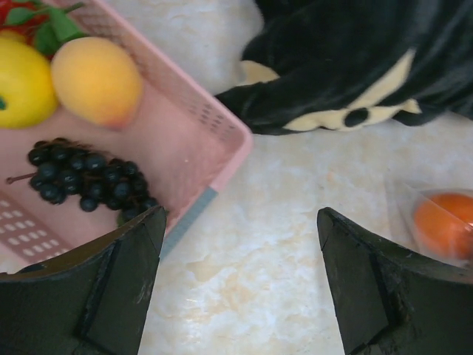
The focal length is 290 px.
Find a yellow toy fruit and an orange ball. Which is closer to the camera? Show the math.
Yellow toy fruit: pixel (97, 80), depth ≈ 25.4 cm
Orange ball: pixel (442, 218), depth ≈ 33.9 cm
Comparison: 25.4 < 33.9
Closer to the camera: yellow toy fruit
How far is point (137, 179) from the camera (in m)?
0.295
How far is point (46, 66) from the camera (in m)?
0.258
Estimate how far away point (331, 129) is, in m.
0.349
